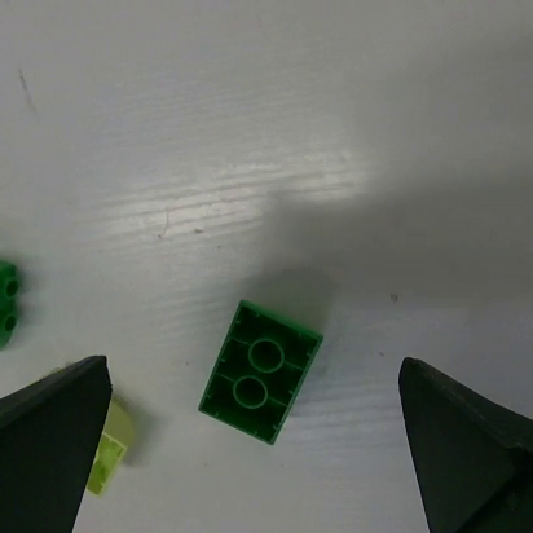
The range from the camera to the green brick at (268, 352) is 19 cm.
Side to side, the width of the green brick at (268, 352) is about 3 cm.
